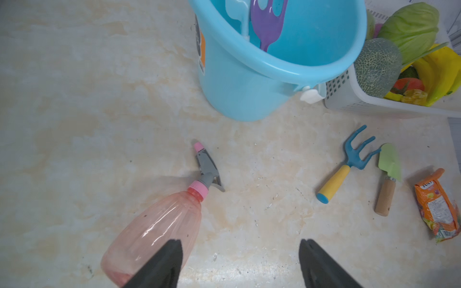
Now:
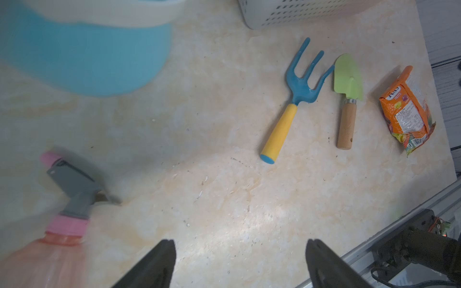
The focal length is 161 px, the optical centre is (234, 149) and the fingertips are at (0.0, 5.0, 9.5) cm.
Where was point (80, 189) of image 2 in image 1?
[209, 171]
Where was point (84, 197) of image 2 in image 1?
[209, 176]
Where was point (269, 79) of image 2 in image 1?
[332, 143]
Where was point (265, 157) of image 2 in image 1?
[322, 196]
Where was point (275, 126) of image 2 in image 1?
[332, 176]
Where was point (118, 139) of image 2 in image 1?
[233, 148]
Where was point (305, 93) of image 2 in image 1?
[356, 161]
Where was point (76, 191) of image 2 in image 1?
[206, 171]
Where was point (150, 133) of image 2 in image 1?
[251, 152]
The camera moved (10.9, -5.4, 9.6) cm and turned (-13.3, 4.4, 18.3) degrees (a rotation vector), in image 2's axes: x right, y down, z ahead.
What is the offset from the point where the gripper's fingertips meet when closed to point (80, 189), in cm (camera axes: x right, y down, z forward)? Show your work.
Same point in image 1: (209, 171)
Lens distortion: small
Corrected for the turn = (209, 171) rotated by (13.3, -4.4, -18.3) degrees = (199, 143)
Shift in x = 199 - 80 = 119 px
Pixels from centre = 199 - 234 = -35 px
Depth = (focal length * move right - pixels from centre * move ahead) / shift = (161 * 10.9 - (-35) * 9.6) / 119 = (1754.9 - (-336)) / 119 = 2090.9 / 119 = 17.6 cm
Right of the camera ≈ -16.9 cm
Down from the camera ≈ 4.0 cm
Offset = (right, down, depth) - fingertips = (-16.9, 4.0, 17.6) - (0.0, 5.0, 9.5) = (-16.9, -1.0, 8.1) cm
If I closed now, would that point be between the fingertips? no
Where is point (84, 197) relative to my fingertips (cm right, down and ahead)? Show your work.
Same point in image 1: (209, 176)
Lens distortion: small
Corrected for the turn = (209, 176) rotated by (13.3, -4.4, -18.3) degrees = (201, 147)
Shift in x = 201 - 84 = 117 px
Pixels from centre = 201 - 234 = -33 px
Depth = (focal length * move right - pixels from centre * move ahead) / shift = (161 * 10.9 - (-33) * 9.6) / 117 = (1754.9 - (-316.8)) / 117 = 2071.7 / 117 = 17.7 cm
Right of the camera ≈ -16.6 cm
Down from the camera ≈ 4.9 cm
Offset = (right, down, depth) - fingertips = (-16.6, 4.9, 17.7) - (0.0, 5.0, 9.5) = (-16.6, -0.1, 8.2) cm
If I closed now, would that point be between the fingertips? no
